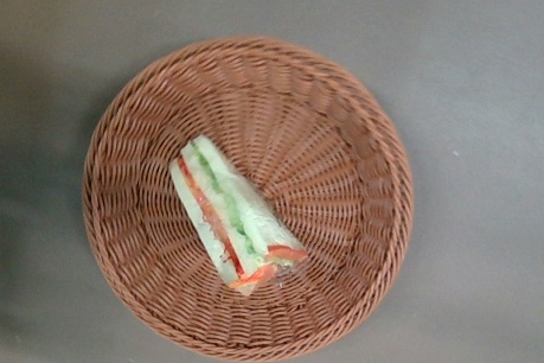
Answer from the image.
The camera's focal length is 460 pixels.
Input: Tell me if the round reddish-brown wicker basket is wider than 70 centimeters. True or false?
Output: false
